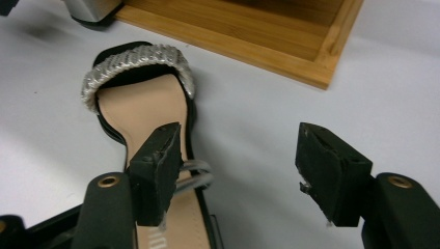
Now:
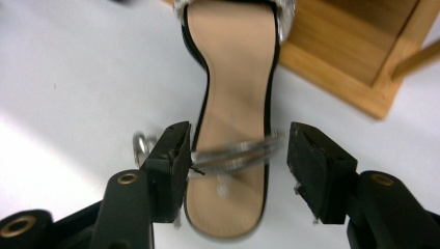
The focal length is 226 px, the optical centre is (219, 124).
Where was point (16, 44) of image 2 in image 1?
[10, 65]
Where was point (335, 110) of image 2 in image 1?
[284, 85]
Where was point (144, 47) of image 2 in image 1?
hidden
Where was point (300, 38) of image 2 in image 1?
[247, 36]
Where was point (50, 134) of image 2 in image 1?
[20, 129]
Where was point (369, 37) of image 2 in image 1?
[307, 29]
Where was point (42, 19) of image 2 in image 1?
[36, 46]
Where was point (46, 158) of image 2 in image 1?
[10, 150]
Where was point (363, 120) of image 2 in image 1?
[312, 90]
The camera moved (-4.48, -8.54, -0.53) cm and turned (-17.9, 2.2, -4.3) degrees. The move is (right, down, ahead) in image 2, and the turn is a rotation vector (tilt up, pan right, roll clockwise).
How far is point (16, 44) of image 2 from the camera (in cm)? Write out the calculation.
In image 1: (10, 65)
Lens distortion: small
Corrected for the turn = (10, 65) rotated by (17.9, -2.2, 4.3) degrees = (-35, -45)
Shift in y = -45 − 44 = -89 px
Pixels from centre = -45 − 124 = -169 px
Depth = (focal length × move down − pixels from centre × move ahead) / shift = (226 × (-8.54) − (-169) × (-0.53)) / (-89) = (-1930.04 − 89.57) / (-89) = -2019.61 / (-89) = 22.7 cm
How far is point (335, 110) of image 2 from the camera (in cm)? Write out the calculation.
In image 1: (284, 85)
Lens distortion: small
Corrected for the turn = (284, 85) rotated by (17.9, -2.2, 4.3) degrees = (287, 12)
Shift in y = 12 − 110 = -98 px
Pixels from centre = 12 − 124 = -112 px
Depth = (focal length × move down − pixels from centre × move ahead) / shift = (226 × (-8.54) − (-112) × (-0.53)) / (-98) = (-1930.04 − 59.36) / (-98) = -1989.4 / (-98) = 20.3 cm
